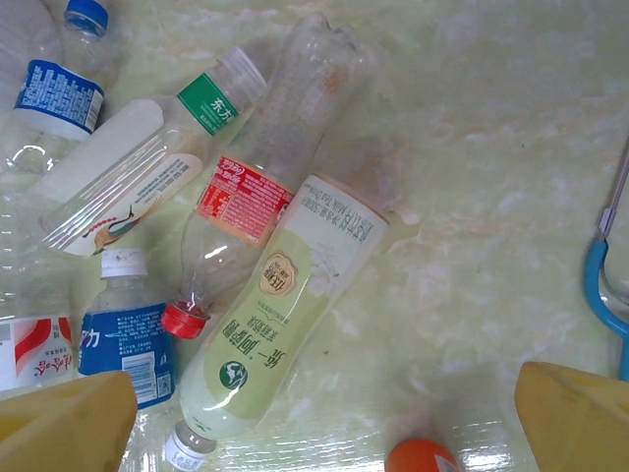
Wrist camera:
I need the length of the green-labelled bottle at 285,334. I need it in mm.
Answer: 180 mm
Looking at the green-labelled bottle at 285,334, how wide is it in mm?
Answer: 52 mm
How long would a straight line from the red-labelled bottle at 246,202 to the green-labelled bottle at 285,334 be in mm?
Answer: 89 mm
